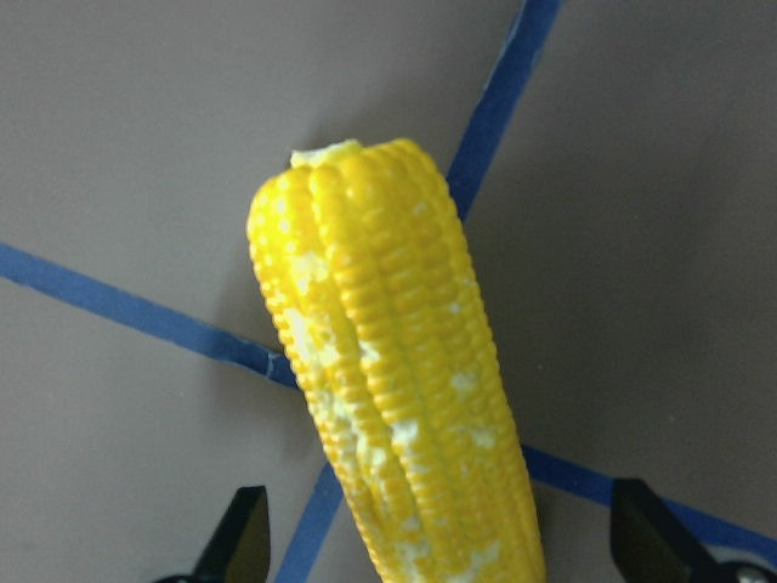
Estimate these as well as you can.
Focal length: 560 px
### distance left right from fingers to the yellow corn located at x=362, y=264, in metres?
Looks like 0.018 m left.

